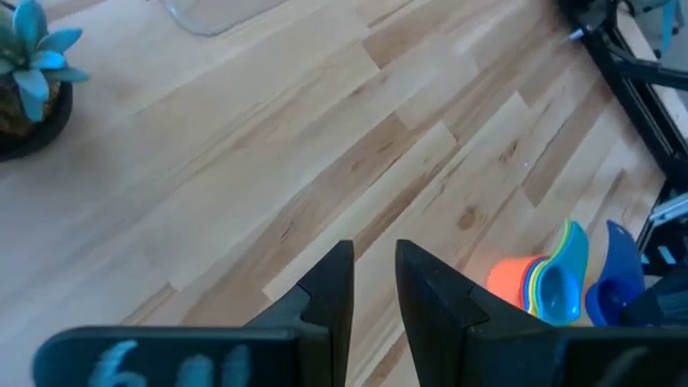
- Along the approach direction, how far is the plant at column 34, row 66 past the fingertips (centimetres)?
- 9.8 cm.
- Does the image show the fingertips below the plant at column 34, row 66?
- Yes.
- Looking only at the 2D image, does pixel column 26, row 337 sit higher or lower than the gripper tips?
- Lower.
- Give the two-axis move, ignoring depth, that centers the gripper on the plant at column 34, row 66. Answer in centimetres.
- 17.5 cm to the left and 5.8 cm up.
